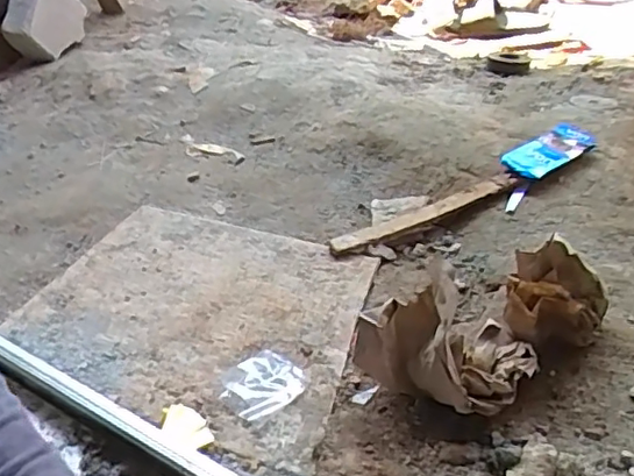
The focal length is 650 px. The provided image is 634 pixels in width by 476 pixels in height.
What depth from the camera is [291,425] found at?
0.571m

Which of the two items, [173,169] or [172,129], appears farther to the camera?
[172,129]

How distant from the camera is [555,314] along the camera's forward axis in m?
0.567

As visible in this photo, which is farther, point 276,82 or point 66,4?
point 66,4

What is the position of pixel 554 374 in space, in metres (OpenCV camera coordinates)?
(0.206, 0.118, 0.570)

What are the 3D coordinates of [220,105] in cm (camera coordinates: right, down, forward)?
(-15.9, -21.8, 107.4)

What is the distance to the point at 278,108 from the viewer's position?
3.399 feet

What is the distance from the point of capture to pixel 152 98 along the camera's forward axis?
1.102 metres

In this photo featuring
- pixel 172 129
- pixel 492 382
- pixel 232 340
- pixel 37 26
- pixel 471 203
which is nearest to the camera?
pixel 492 382

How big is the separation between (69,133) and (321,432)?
72.7 cm

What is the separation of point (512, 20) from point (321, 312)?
1.024 metres

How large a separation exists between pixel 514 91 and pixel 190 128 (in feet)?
1.723

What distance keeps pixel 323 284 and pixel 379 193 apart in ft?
0.621

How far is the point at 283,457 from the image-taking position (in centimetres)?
54.5

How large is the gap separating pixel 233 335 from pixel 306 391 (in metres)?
0.110

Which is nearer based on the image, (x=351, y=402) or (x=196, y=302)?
(x=351, y=402)

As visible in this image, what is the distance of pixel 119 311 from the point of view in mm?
712

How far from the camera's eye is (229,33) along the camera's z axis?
151.0cm

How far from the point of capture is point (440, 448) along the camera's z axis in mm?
528

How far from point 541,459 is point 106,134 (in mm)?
819

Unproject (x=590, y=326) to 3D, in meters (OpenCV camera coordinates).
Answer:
(0.237, 0.077, 0.570)

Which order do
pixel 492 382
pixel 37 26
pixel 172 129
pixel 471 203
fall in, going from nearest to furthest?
1. pixel 492 382
2. pixel 471 203
3. pixel 172 129
4. pixel 37 26

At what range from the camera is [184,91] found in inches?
43.24
